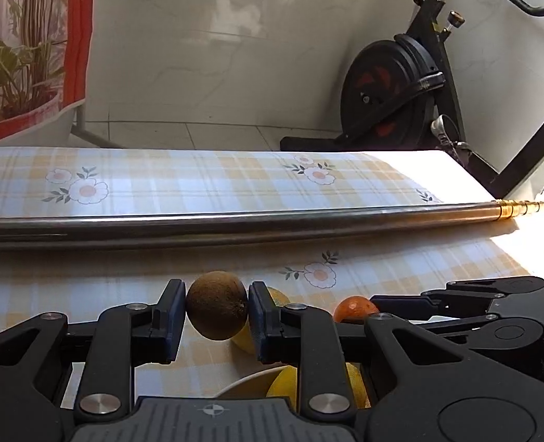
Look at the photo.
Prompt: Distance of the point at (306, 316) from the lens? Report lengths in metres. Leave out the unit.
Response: 0.107

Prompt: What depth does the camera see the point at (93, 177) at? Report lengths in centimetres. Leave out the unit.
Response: 35.8

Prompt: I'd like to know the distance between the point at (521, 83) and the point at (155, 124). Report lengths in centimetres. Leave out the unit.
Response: 134.6

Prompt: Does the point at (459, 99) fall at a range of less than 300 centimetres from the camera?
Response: Yes.

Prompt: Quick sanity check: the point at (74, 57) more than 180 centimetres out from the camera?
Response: No.

